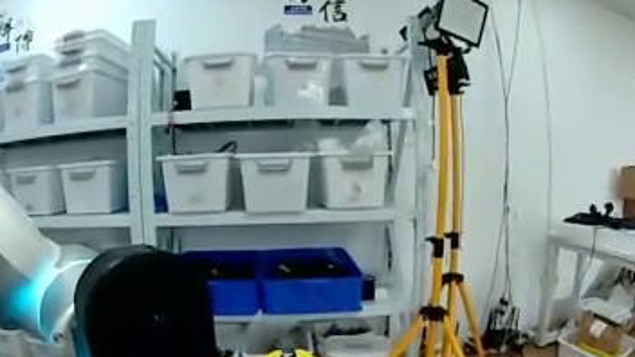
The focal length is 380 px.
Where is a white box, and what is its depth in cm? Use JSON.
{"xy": [273, 179], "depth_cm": 144.4}
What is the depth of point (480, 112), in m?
2.070
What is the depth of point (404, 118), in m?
1.502
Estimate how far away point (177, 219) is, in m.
1.491
